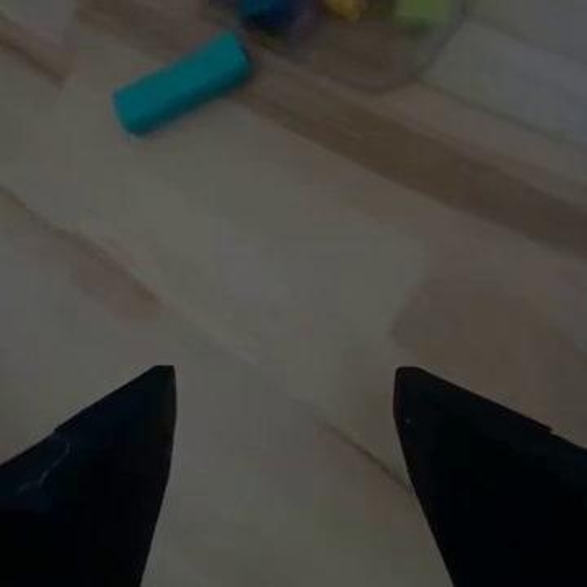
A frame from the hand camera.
How far must the fingertips go to be at the cyan block at (x=181, y=82)? Give it in cm. Format: JSON Answer: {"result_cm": 22.2}
